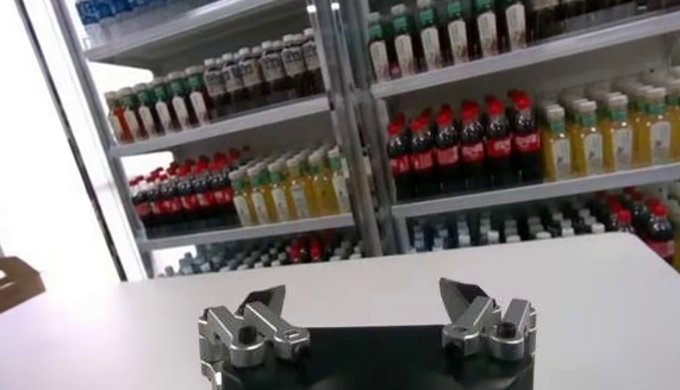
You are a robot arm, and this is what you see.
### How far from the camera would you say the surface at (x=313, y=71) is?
1.21 meters.

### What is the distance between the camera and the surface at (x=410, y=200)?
1.17 meters.

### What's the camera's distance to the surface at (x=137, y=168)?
2.25 meters.

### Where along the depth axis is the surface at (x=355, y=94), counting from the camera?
1.09 meters.

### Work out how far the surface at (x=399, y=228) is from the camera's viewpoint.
1.25 meters.

